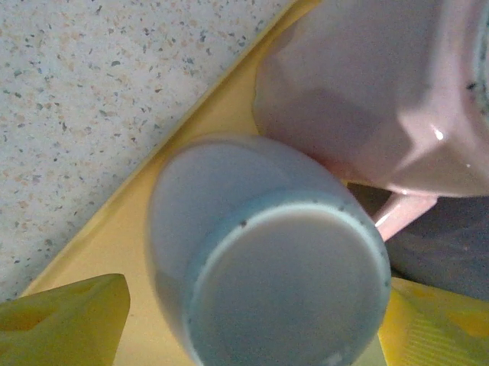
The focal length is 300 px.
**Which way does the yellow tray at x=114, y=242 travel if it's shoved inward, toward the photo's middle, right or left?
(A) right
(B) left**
(A) right

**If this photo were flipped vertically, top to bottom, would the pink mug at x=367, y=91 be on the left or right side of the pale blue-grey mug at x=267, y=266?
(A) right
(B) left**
(A) right

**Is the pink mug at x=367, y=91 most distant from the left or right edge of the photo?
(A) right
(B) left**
(B) left

